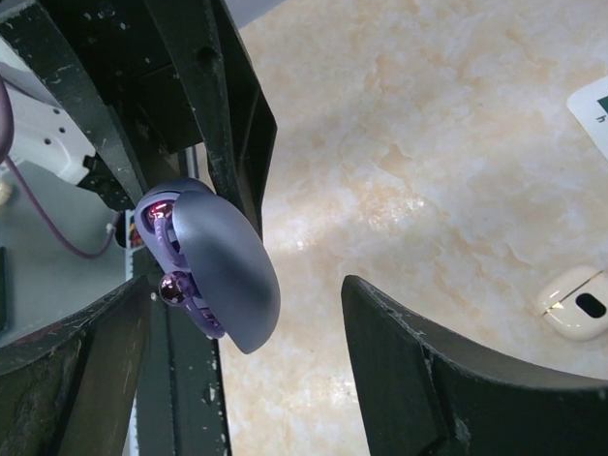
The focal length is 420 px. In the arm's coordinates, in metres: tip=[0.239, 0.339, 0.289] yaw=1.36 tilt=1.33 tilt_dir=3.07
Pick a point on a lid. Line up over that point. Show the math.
Lid: pixel (225, 272)
Spot straight below the gripper: (246, 284)
Gap right in the image ≈ 0.005 m (measured in the arm's xy plane; from this camera angle, the point appears left of the landing spot)
Gap up in the image ≈ -0.002 m
Image right, in the arm's axes = (cos(yaw), sin(yaw)) = (cos(1.36), sin(1.36)) = (0.209, 0.978)
Image up, in the arm's axes = (-sin(yaw), cos(yaw)) = (-0.978, 0.209)
Move = gap right · image right + gap up · image up = 0.005 · (0.209, 0.978) + (-0.002) · (-0.978, 0.209) = (0.003, 0.004) m
Target = tip + move = (0.239, 0.339) + (0.003, 0.004) = (0.242, 0.343) m
Length of the move = √(0.003² + 0.004²) = 0.005 m
Lined up before moving (within 0.02 m)? 0.005 < 0.02, so yes
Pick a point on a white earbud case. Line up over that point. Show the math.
White earbud case: pixel (586, 303)
Spot straight below the gripper: (246, 284)
Gap right in the image ≈ 0.144 m
Gap up in the image ≈ 0.031 m (measured in the arm's xy plane; from this camera angle, the point appears below the landing spot)
Image right, in the arm's axes = (cos(yaw), sin(yaw)) = (cos(1.36), sin(1.36)) = (0.209, 0.978)
Image up, in the arm's axes = (-sin(yaw), cos(yaw)) = (-0.978, 0.209)
Move = gap right · image right + gap up · image up = 0.144 · (0.209, 0.978) + 0.031 · (-0.978, 0.209) = (0.000, 0.147) m
Target = tip + move = (0.239, 0.339) + (0.000, 0.147) = (0.239, 0.486) m
Length of the move = √(0.000² + 0.147²) = 0.147 m
Lined up before moving (within 0.02 m)? 0.147 ≥ 0.02, so no
